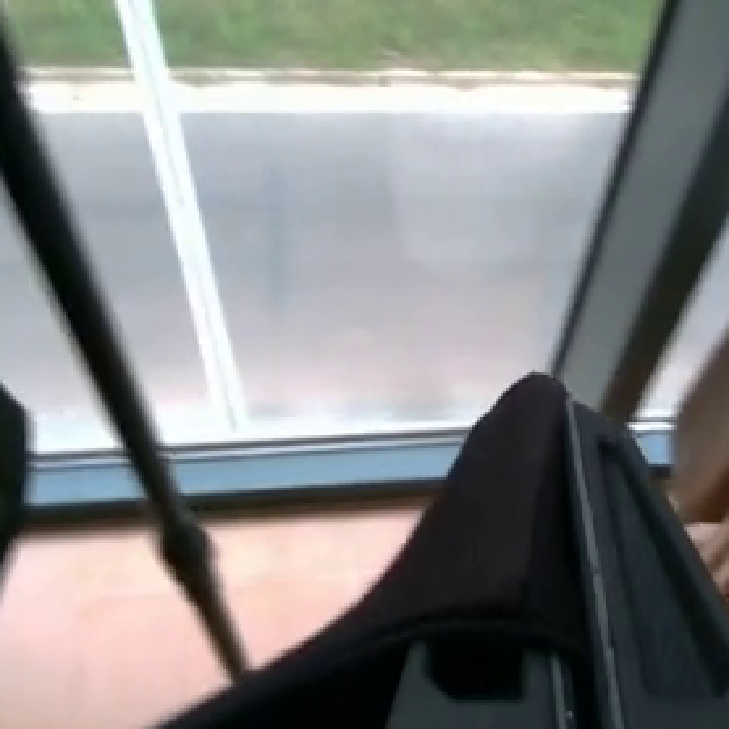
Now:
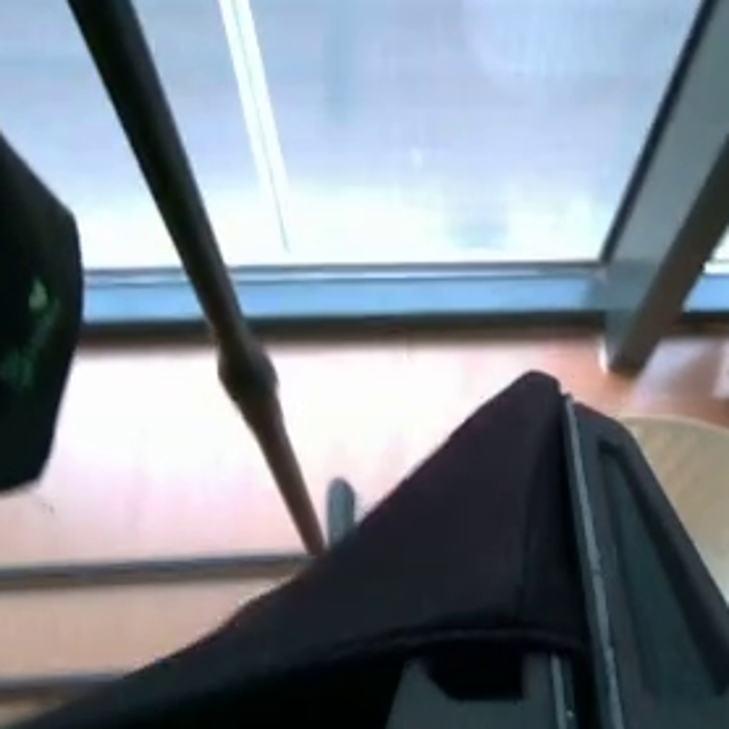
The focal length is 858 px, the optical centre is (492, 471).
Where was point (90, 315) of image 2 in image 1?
[32, 500]
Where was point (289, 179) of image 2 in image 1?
[237, 362]
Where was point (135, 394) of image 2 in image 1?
[76, 581]
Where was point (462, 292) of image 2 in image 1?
[404, 462]
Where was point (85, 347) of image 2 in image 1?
[24, 535]
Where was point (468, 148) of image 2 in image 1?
[402, 327]
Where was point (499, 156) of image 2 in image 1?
[432, 333]
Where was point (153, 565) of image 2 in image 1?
out of view
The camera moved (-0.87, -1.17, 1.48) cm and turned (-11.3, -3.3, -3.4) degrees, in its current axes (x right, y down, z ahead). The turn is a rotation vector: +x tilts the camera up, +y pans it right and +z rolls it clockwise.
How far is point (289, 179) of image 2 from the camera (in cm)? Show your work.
Same point in image 1: (237, 362)
Lens distortion: small
Corrected for the turn = (237, 362) rotated by (11.3, 3.3, 3.4) degrees = (292, 172)
Disparity in y = 172 - 179 = -7 px, too small to triangulate
Depth by eye: about 132.8 cm
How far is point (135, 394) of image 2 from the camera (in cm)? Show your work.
Same point in image 1: (76, 581)
Lens distortion: small
Corrected for the turn = (76, 581) rotated by (11.3, 3.3, 3.4) degrees = (136, 388)
Disparity in y = 388 - 394 = -6 px, too small to triangulate
Depth by eye: about 141.3 cm
